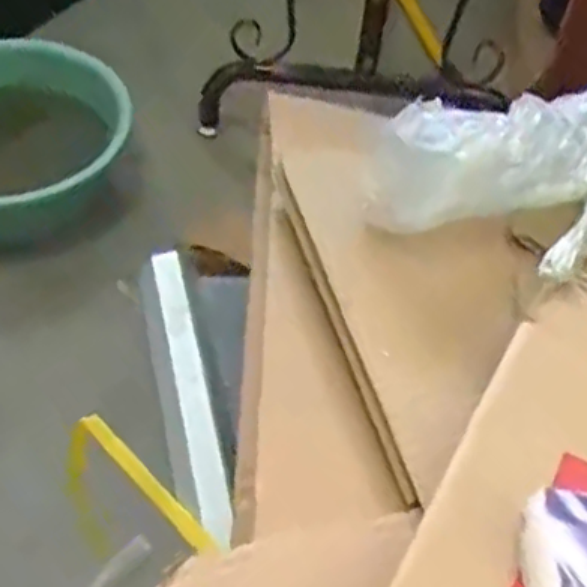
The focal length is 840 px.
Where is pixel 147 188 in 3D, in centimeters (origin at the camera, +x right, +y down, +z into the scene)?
(-20.9, -14.9, 121.3)

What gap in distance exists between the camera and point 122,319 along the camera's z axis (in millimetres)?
1004

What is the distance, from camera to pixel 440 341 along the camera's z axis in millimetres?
401

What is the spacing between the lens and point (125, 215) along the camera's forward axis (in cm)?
122.9

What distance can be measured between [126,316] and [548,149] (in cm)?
65.6

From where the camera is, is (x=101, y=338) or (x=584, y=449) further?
(x=101, y=338)

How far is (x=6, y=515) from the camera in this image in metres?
0.99

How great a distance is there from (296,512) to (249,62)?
3.327ft

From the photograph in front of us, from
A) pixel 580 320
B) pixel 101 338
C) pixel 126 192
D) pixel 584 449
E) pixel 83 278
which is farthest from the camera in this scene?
pixel 83 278

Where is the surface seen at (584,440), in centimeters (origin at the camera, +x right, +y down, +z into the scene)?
(11.6, 5.9, 33.8)

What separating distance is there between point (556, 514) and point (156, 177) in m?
0.99

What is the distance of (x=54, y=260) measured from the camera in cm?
134.3

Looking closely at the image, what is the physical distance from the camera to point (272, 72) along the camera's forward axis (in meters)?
1.26

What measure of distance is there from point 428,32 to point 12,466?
0.82 metres

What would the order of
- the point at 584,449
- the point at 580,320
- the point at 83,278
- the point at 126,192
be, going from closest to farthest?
the point at 584,449
the point at 580,320
the point at 126,192
the point at 83,278

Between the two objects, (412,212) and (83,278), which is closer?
(412,212)

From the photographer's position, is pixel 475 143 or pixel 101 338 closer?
pixel 475 143

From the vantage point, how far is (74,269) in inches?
53.98

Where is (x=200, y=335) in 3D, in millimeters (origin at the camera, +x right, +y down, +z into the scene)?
(-54, 24, 484)

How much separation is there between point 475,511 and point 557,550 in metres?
0.04

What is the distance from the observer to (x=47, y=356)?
39.33 inches

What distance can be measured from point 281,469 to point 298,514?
22 mm

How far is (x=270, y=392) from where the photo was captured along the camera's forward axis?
0.38 metres
